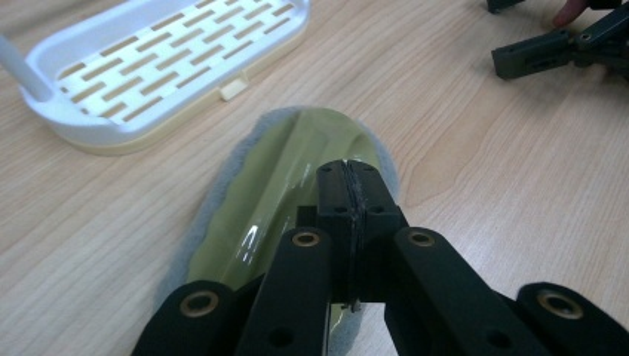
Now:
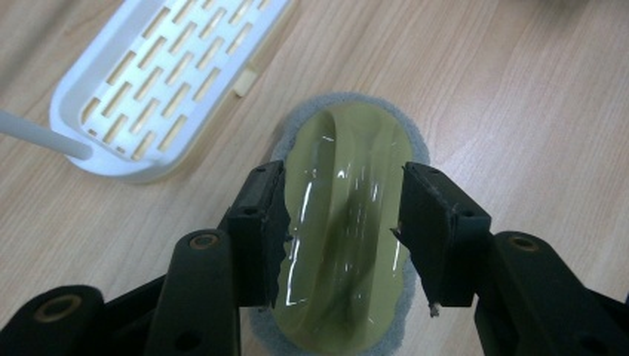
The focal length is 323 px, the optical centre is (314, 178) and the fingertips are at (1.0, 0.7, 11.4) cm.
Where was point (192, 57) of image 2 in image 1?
[189, 53]
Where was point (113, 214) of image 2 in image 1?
[47, 176]
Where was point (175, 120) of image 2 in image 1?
[151, 100]
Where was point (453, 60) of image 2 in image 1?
[435, 118]
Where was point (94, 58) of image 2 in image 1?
[95, 25]
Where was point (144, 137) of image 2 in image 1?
[114, 105]
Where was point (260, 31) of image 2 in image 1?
[258, 48]
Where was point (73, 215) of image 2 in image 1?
[3, 166]
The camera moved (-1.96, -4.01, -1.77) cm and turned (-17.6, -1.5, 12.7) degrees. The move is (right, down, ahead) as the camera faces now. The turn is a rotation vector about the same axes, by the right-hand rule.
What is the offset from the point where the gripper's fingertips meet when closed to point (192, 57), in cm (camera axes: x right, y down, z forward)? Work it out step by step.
In image 1: (189, 53)
Lens distortion: small
Corrected for the turn = (189, 53) rotated by (17.6, 1.5, -12.7) degrees = (137, -40)
Shift in y = -40 - 57 = -97 px
Pixels from centre = -40 - 178 = -218 px
Depth = (focal length * move down - pixels from centre * move ahead) / shift = (323 * (-4.01) - (-218) * (-1.77)) / (-97) = (-1295.23 - 385.86) / (-97) = -1681.09 / (-97) = 17.3 cm
Right of the camera ~ -6.7 cm
Down from the camera ~ -6.6 cm
From the fingertips = (right, down, depth) - fingertips = (-6.7, -6.6, 17.3) - (1.0, 0.7, 11.4) = (-7.7, -7.3, 5.9) cm
Is that point where the fingertips would close? no
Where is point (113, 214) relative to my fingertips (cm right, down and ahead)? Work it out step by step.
In image 1: (47, 176)
Lens distortion: small
Corrected for the turn = (47, 176) rotated by (17.6, 1.5, -12.7) degrees = (51, 135)
Shift in y = 135 - 214 = -79 px
Pixels from centre = 135 - 178 = -43 px
Depth = (focal length * move down - pixels from centre * move ahead) / shift = (323 * (-4.01) - (-43) * (-1.77)) / (-79) = (-1295.23 - 76.11) / (-79) = -1371.34 / (-79) = 17.4 cm
Right of the camera = (x - centre x) * depth / focal length = (113 - 314) * 17.4 / 323 = -10.8 cm
Down from the camera = (y - centre y) * depth / focal length = (214 - 178) * 17.4 / 323 = 1.9 cm
From the fingertips = (right, down, depth) - fingertips = (-10.8, 1.9, 17.4) - (1.0, 0.7, 11.4) = (-11.8, 1.2, 6.0) cm
Is that point where the fingertips would close? no
